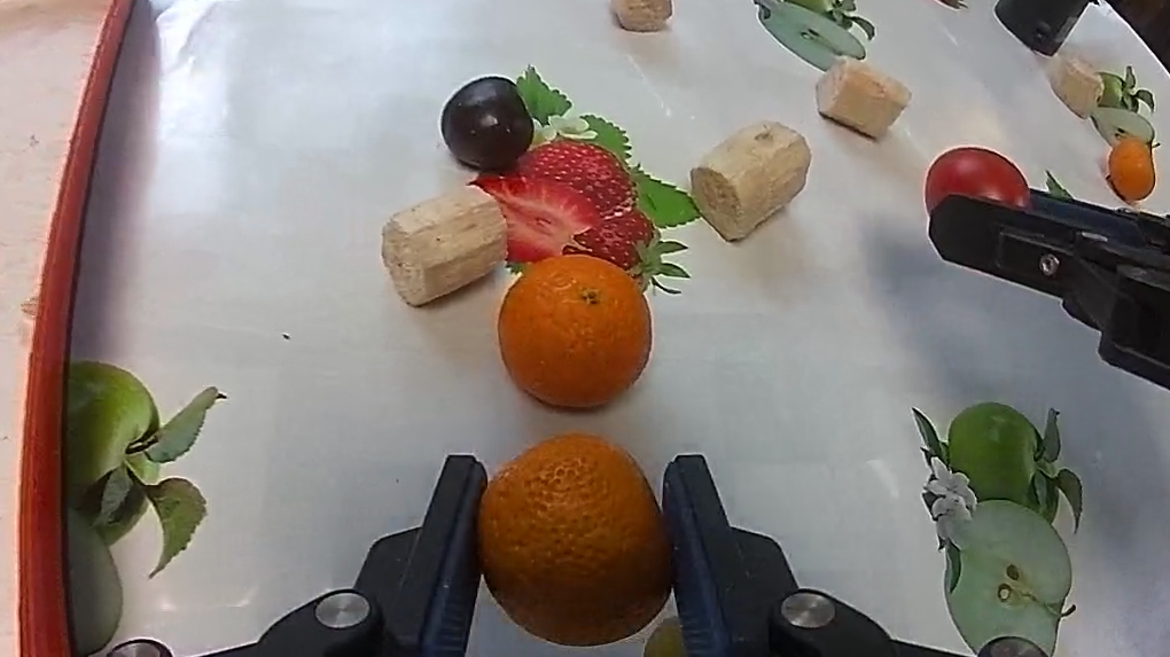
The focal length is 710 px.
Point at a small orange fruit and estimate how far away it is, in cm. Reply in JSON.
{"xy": [572, 533], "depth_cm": 9.9}
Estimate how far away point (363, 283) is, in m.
0.180
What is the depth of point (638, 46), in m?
0.269
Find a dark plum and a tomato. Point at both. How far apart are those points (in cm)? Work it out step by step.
Dark plum: at (483, 119), depth ≈ 19.8 cm
Tomato: at (961, 171), depth ≈ 17.9 cm
Offset in the image plane ≈ 13.8 cm
Depth offset = 19.8 - 17.9 = 1.9 cm
Total distance = √(offset in the image plane² + depth offset²) = √(13.8² + 1.9²) = 13.9 cm
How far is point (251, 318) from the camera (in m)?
0.167
